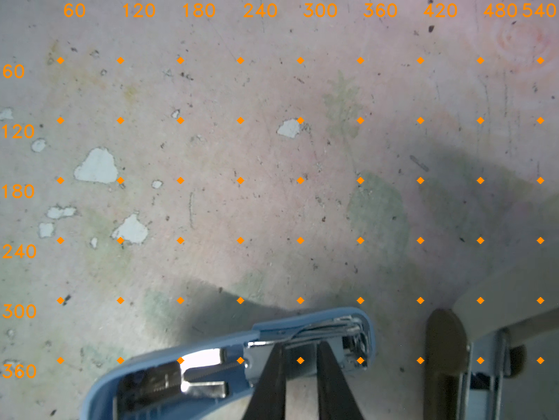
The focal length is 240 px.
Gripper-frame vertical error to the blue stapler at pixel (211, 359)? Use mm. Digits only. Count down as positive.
+8
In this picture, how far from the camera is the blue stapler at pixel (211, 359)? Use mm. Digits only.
101
